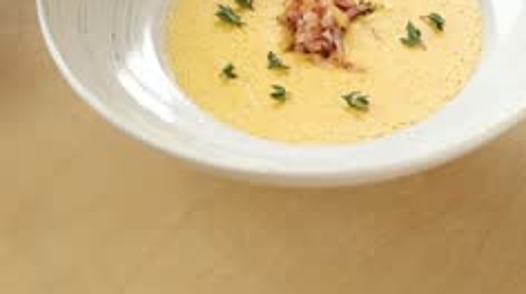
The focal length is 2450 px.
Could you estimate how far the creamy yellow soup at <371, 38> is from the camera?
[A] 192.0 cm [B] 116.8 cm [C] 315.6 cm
B
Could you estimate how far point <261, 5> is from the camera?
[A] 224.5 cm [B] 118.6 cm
B
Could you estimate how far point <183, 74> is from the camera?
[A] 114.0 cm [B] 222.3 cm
A
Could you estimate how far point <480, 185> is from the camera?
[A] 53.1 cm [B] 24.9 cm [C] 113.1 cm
C
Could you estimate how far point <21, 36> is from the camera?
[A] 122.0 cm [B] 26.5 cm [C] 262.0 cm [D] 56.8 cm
A
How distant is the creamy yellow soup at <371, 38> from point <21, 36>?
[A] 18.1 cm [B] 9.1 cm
A
